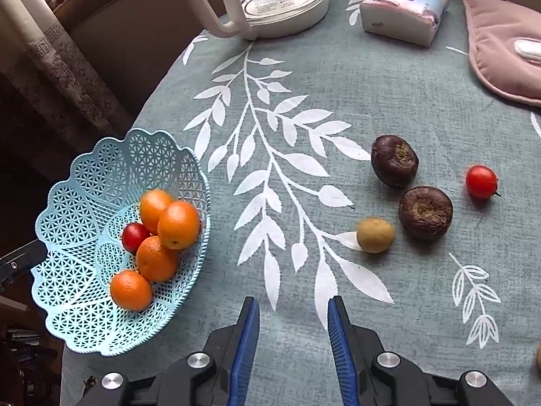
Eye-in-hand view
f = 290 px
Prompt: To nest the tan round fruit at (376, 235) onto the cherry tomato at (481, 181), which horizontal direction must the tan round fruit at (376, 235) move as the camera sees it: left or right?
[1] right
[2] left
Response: 1

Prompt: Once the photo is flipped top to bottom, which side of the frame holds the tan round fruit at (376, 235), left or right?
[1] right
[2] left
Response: 1

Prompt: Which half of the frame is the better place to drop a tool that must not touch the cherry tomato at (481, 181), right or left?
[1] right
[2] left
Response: 2

